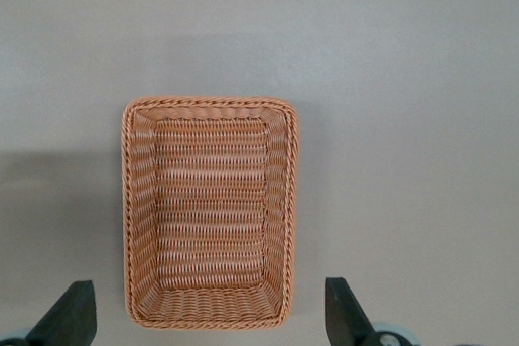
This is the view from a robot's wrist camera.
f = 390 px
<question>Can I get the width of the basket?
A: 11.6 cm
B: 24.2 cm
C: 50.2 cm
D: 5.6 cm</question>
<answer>B</answer>
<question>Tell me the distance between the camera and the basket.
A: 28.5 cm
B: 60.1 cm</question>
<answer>B</answer>
